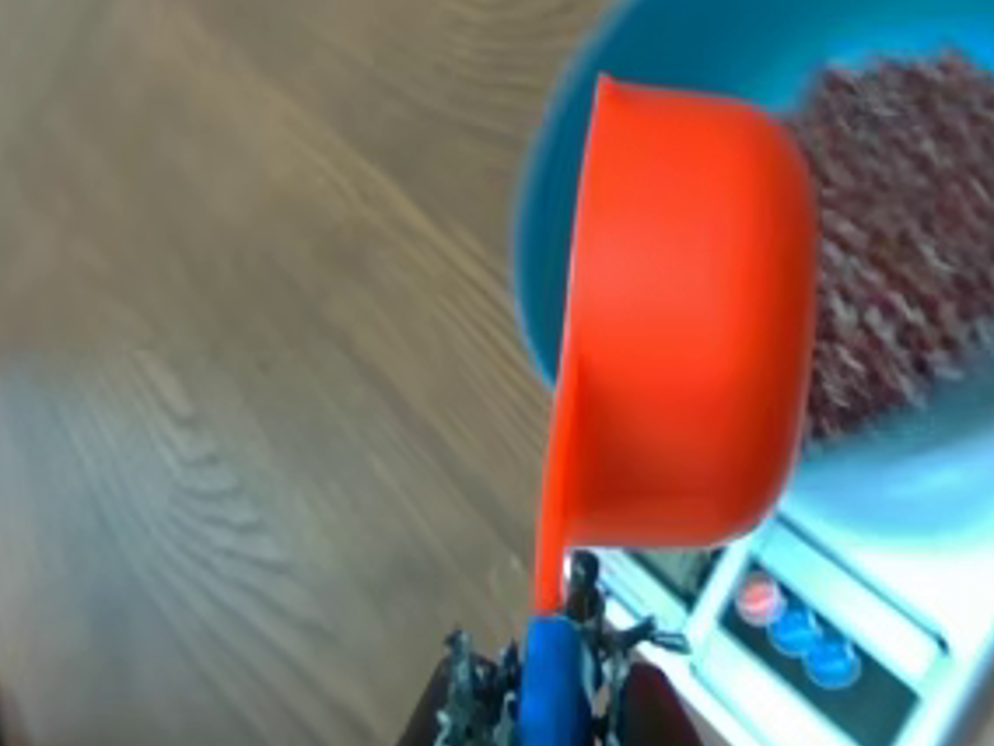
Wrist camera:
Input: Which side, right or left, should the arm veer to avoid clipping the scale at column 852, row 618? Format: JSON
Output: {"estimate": "left"}
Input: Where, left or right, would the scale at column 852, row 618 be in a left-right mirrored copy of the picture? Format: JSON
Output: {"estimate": "left"}
